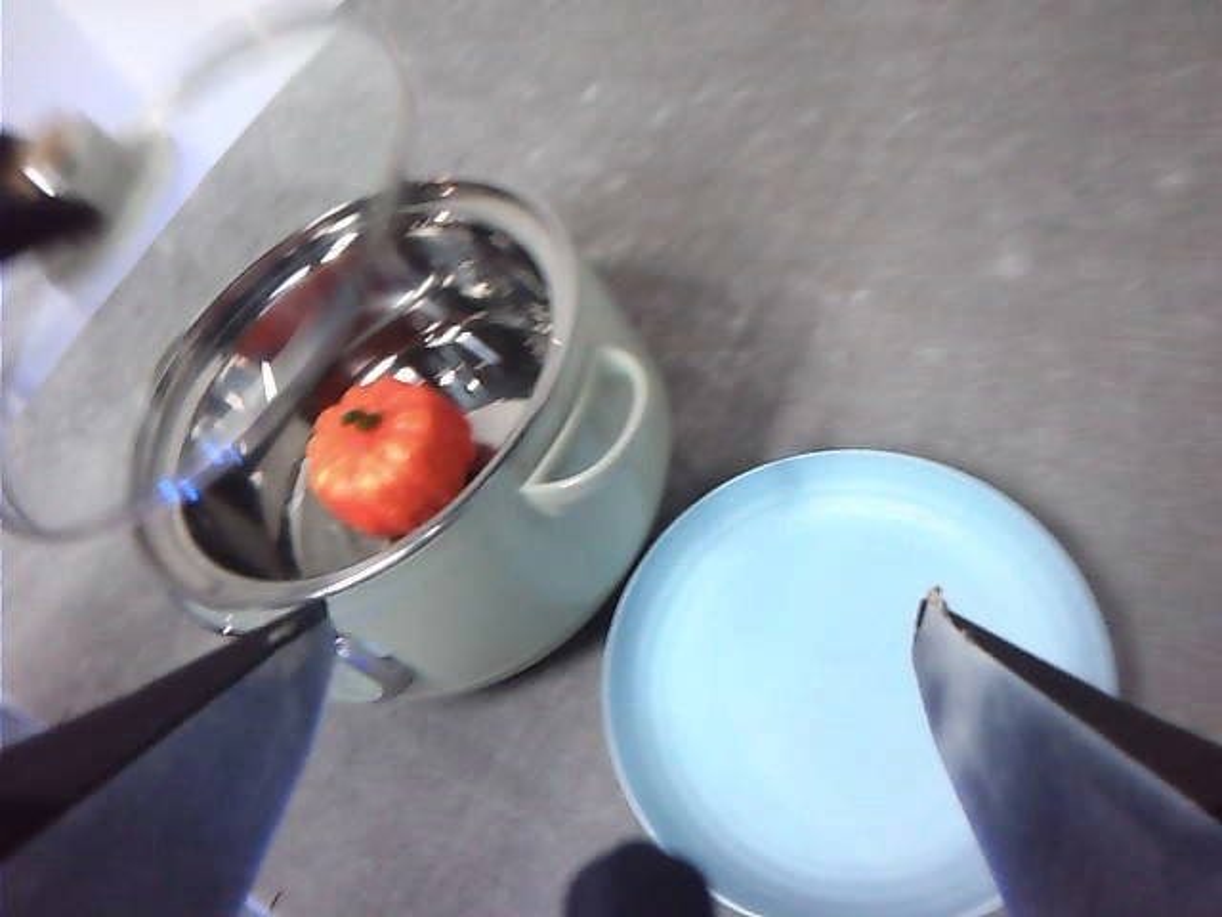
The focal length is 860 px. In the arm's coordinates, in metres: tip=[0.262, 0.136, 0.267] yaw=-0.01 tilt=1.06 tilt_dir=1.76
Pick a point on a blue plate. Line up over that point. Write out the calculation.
Blue plate: at (774, 753)
Where the gripper would land: (843, 915)
Gap right in the picture ≈ -0.019 m
Gap up in the picture ≈ 0.059 m
Picture right, in the arm's axes = (cos(yaw), sin(yaw)) = (cos(-0.01), sin(-0.01)) = (1.000, -0.010)
Picture up, in the arm's axes = (-sin(yaw), cos(yaw)) = (0.010, 1.000)
Move = gap right × picture right + gap up × picture up = -0.019 × (1.000, -0.010) + 0.059 × (0.010, 1.000) = (-0.018, 0.059) m
Target = tip + move = (0.262, 0.136) + (-0.018, 0.059) = (0.244, 0.195) m
Distance to move = √((-0.018)² + 0.059²) = 0.062 m
Already lined up (within 0.02 m)? 0.062 ≥ 0.02, so no
